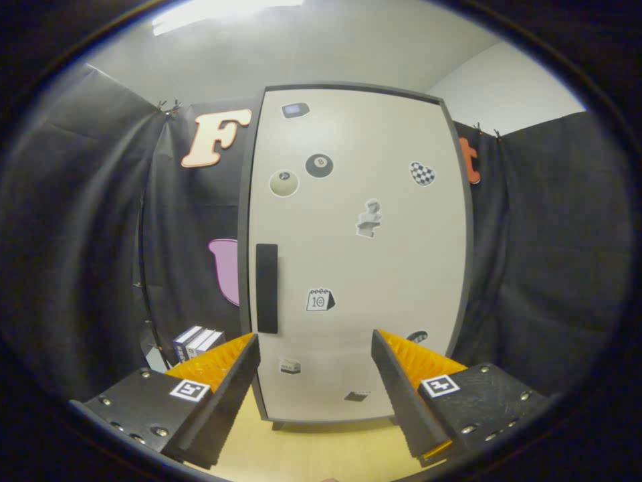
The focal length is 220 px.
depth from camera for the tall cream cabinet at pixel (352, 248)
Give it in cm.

30.2 cm

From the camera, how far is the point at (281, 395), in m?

0.320 m

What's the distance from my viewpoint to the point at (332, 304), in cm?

30.4 cm

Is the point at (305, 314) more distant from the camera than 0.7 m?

No

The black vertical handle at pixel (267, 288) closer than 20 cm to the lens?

No

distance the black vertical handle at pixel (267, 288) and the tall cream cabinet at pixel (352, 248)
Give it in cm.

13.4 cm

